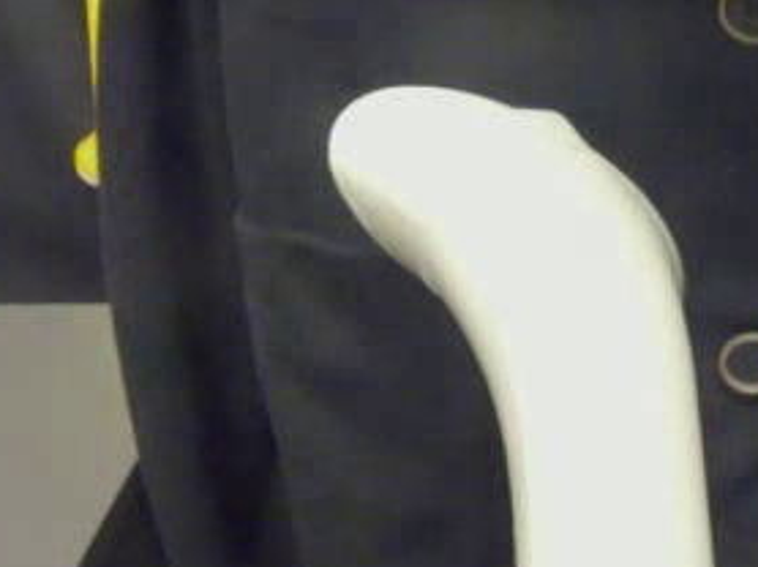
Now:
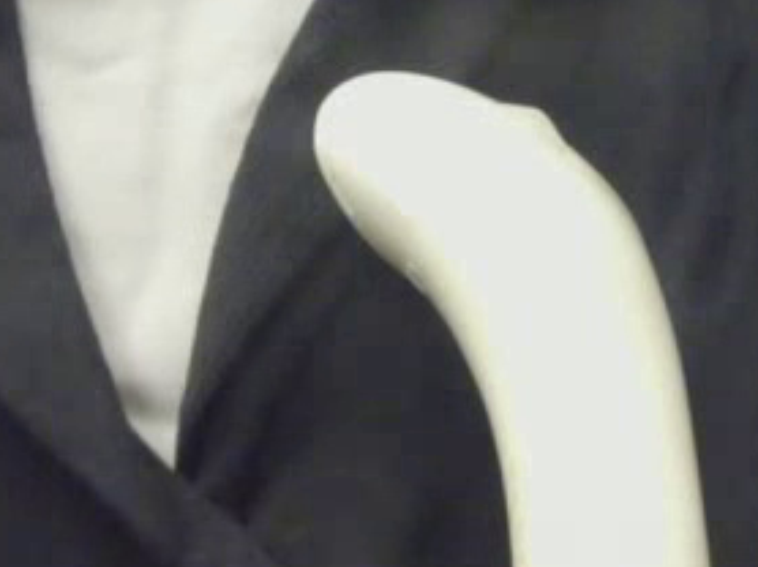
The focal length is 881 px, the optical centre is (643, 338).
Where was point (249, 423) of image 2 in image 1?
out of view
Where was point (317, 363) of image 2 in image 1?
out of view
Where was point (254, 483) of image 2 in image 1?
out of view
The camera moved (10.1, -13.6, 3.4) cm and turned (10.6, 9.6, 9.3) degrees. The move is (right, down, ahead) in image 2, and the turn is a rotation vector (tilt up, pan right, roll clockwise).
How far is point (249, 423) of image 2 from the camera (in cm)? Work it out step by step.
In image 1: out of view, so can't triangulate
Depth by eye ≈ 23.4 cm
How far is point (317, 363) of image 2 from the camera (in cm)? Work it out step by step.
In image 1: out of view, so can't triangulate
Depth by eye ≈ 24.0 cm
